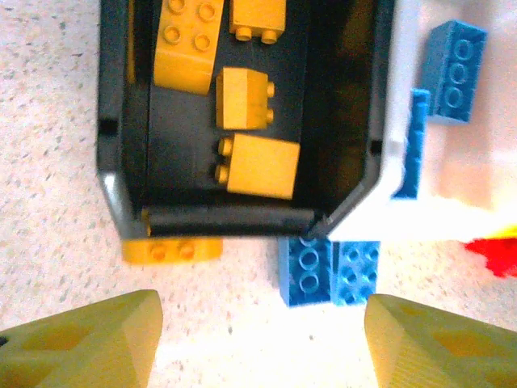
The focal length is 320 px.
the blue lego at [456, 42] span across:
3.6 centimetres
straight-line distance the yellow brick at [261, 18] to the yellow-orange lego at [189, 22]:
4.2 centimetres
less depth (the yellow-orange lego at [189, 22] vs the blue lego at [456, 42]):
The yellow-orange lego
